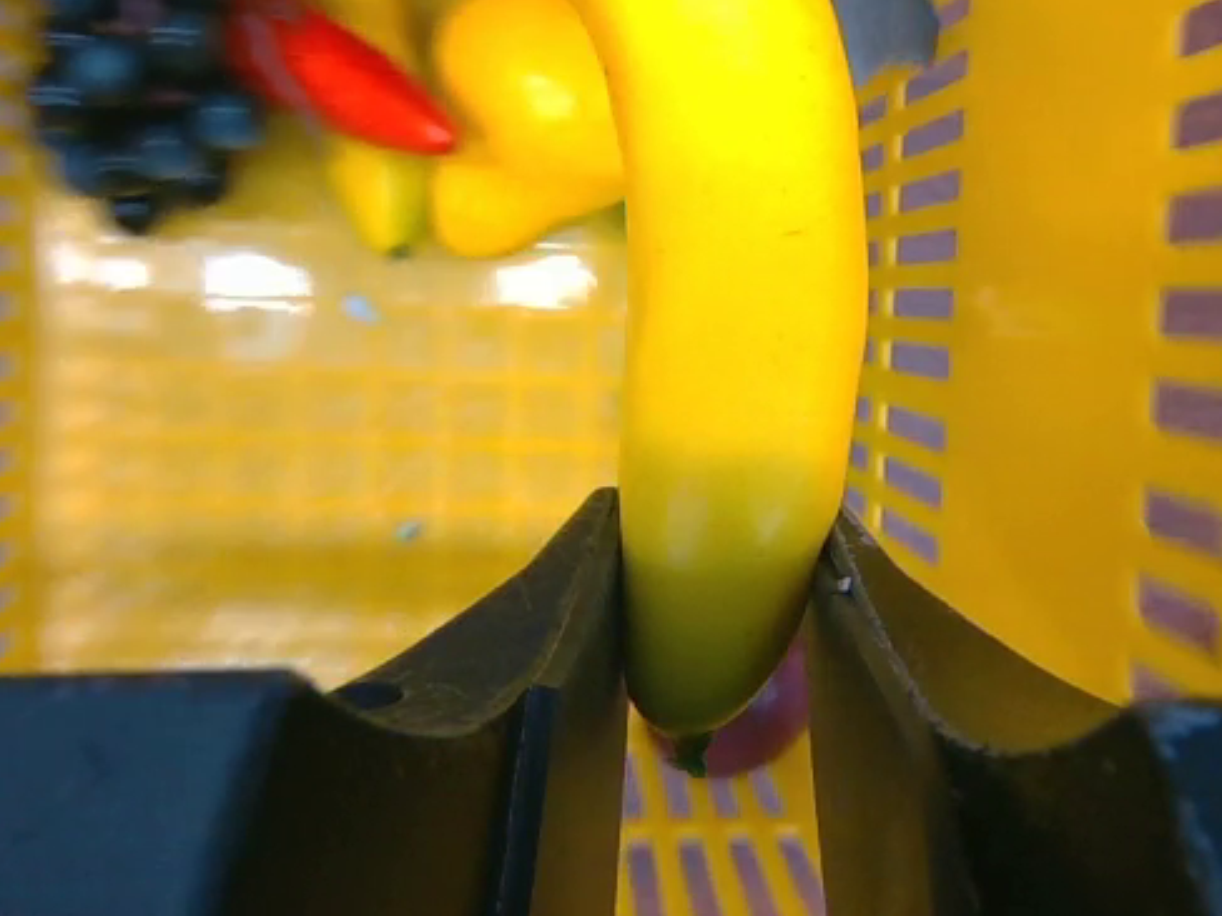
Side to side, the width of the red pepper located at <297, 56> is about 22 millimeters.
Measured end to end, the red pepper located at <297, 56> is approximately 62 millimeters.
